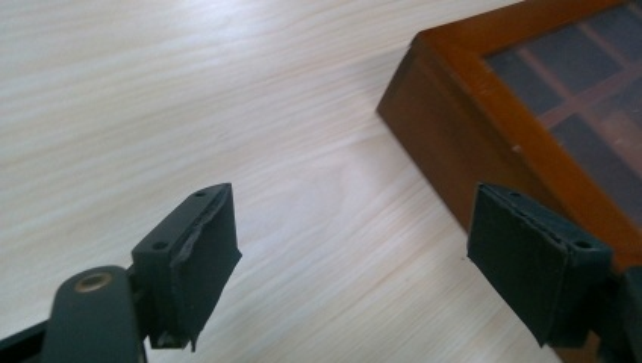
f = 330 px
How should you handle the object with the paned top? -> Grip it gently by its solid sides and avoid pressing on the panes in its top.
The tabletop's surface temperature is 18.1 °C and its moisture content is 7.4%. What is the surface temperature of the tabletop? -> 18.1 °C
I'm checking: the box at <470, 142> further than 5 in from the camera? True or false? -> true
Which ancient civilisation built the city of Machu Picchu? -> The Inca
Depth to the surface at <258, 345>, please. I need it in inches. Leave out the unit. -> 5.6
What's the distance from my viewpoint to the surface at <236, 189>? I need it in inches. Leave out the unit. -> 6.7
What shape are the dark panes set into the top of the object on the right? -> Rectangular
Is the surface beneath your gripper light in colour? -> Yes, it is.
